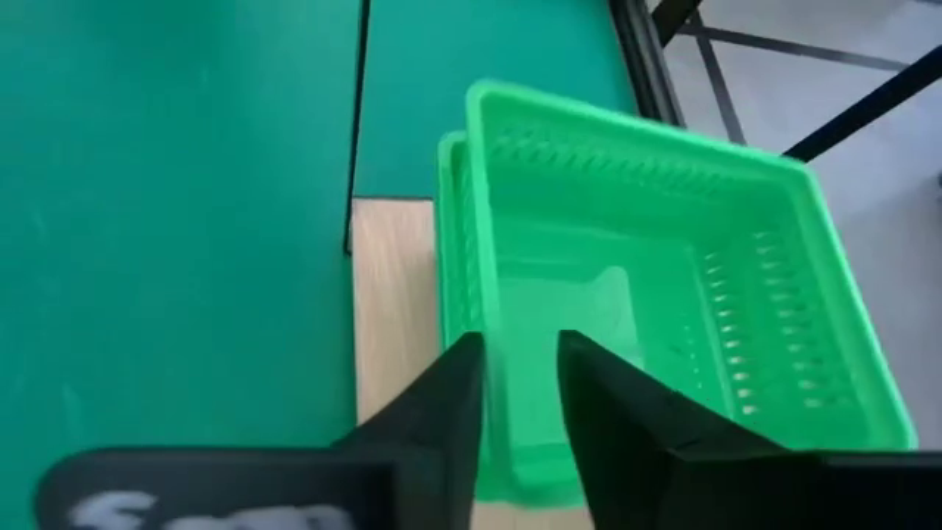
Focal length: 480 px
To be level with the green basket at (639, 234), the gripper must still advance 0.122 m.
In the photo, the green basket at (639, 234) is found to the right of the gripper.
